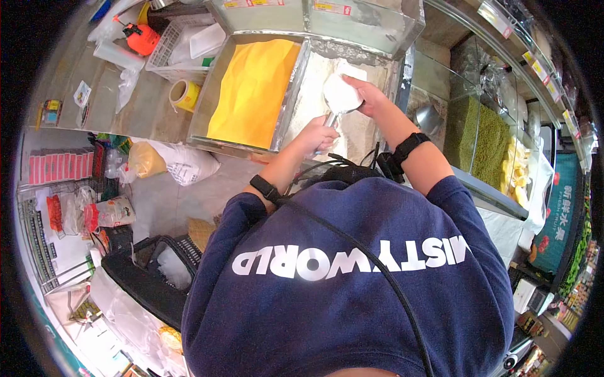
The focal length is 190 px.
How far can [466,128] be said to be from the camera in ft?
1.655

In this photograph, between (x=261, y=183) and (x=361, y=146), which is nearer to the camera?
(x=261, y=183)

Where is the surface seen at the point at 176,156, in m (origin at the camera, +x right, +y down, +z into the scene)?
(-0.936, -0.288, 1.101)

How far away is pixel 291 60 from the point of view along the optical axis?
0.524m

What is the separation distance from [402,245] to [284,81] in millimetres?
595

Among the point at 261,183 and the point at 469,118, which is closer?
the point at 261,183

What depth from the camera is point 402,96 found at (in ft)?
1.459

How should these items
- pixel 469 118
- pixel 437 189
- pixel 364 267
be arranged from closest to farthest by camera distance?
1. pixel 364 267
2. pixel 437 189
3. pixel 469 118

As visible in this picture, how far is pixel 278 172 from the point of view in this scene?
1.152 ft

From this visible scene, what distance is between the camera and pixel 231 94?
589 millimetres

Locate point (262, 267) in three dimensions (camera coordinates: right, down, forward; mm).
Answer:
(-45, 65, 169)

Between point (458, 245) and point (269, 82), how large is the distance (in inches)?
26.04

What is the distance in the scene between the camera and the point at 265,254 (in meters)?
0.181

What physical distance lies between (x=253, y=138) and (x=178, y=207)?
130.1cm

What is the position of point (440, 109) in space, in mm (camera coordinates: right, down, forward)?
(555, -375, 623)

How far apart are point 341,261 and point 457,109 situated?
824 millimetres

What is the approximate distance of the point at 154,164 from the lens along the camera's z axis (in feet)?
3.577

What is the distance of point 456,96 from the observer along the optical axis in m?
0.563

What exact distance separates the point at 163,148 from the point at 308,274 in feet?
4.746

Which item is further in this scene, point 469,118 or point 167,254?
point 167,254

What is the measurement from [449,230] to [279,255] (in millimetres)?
188

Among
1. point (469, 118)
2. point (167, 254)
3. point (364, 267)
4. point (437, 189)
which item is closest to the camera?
point (364, 267)

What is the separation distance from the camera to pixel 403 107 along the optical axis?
45.2 cm
